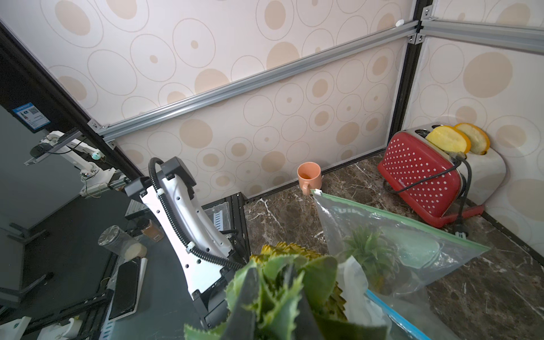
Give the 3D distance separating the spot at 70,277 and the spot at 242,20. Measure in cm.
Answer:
Approximately 242.1cm
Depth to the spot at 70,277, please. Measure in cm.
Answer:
Approximately 167.7cm
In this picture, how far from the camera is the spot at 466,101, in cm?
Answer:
Approximately 55.7cm
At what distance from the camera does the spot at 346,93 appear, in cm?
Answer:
Approximately 69.4cm
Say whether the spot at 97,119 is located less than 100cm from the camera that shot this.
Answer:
Yes
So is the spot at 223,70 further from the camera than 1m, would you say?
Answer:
No
